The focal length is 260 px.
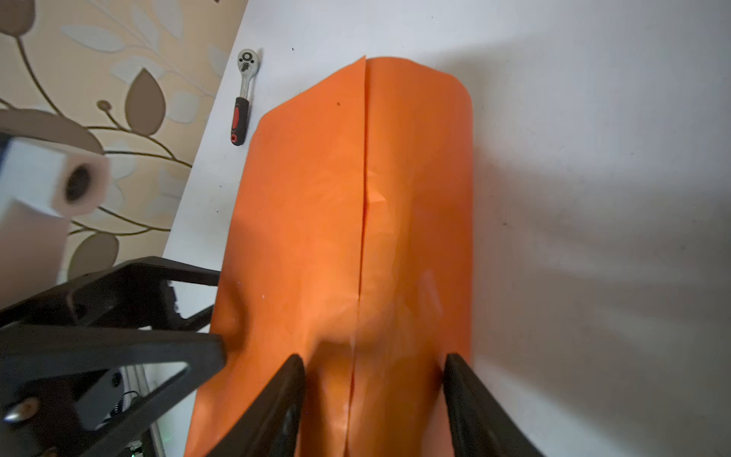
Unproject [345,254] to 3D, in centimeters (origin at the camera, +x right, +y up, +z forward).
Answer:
(-1.1, -1.1, 9.5)

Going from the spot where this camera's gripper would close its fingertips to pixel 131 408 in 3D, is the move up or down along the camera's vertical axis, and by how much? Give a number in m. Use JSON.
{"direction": "down", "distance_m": 0.027}

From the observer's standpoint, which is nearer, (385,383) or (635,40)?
(385,383)

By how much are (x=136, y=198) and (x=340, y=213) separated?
0.621 metres

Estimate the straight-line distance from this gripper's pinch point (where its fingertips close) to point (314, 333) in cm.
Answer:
2.4

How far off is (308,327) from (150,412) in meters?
0.087

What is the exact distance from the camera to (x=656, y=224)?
0.349 feet

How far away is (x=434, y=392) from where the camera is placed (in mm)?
88

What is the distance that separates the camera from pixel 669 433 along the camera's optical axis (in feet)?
0.308

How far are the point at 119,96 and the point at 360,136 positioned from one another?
60.7 centimetres

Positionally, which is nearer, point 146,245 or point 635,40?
point 635,40

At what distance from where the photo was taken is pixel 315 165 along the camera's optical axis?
0.116 m

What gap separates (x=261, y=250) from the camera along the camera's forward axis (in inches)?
5.32

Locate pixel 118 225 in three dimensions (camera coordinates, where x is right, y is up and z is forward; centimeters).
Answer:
(-50.4, -0.6, 50.1)

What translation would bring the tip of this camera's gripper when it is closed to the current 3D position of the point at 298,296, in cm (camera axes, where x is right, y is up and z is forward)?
(-3.1, 2.1, 1.3)

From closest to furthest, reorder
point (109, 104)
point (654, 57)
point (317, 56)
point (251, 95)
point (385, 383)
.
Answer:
point (385, 383) → point (654, 57) → point (317, 56) → point (251, 95) → point (109, 104)

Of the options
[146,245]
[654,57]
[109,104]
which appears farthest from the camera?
[146,245]

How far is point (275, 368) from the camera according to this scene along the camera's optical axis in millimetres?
109

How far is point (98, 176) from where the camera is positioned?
149mm

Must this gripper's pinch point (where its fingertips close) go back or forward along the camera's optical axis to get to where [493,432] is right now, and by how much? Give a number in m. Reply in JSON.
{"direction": "back", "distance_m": 0.036}

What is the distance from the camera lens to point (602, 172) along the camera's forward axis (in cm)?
12.0

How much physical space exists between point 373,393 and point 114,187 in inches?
25.52

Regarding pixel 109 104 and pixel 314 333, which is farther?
pixel 109 104

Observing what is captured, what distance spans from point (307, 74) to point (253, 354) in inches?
11.49

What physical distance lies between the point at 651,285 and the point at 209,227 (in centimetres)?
46.0

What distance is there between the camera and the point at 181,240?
45.3cm

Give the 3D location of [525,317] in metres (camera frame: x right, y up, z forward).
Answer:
(0.075, -0.044, 0.127)
